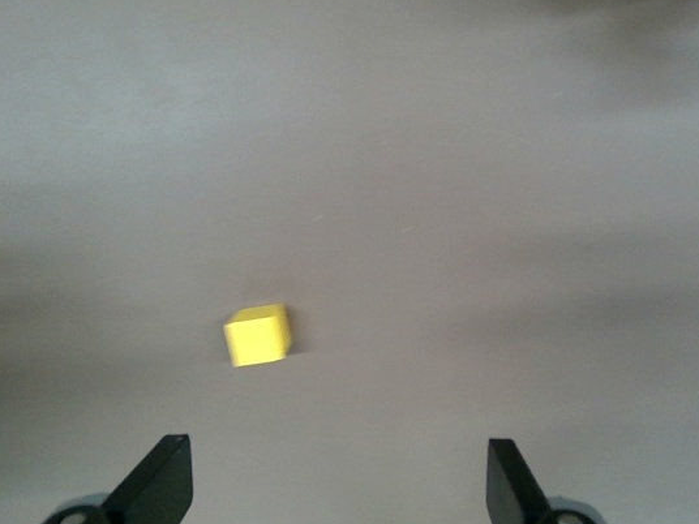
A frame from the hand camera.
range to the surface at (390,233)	556 millimeters
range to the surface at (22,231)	580 millimeters
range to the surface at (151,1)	516 millimeters
